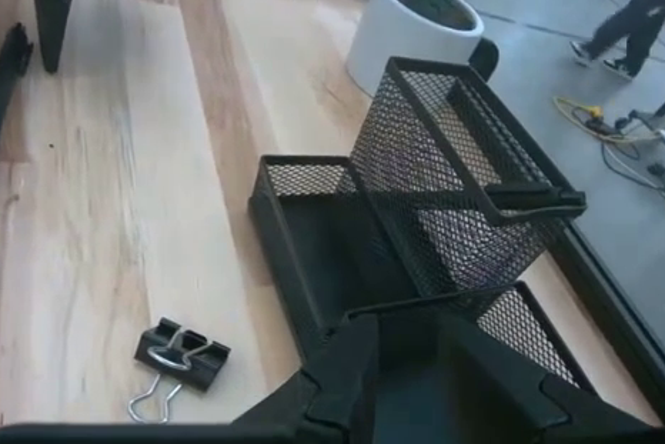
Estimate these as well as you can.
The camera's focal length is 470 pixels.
Input: Tell me the horizontal and vertical moves to align the end effector with the clip at <174, 361>. Use a full sentence.
Output: The in-plane displacement between the gripper axis and the clip at <174, 361> amounts to 8.6 cm left and 5.1 cm down.
Input: How far ahead of the fingertips is the clip at <174, 361>, measured along the gripper's pointing direction? Use a full sentence.
Output: The remaining forward travel before the fingers are even with the clip at <174, 361> is 6.1 cm.
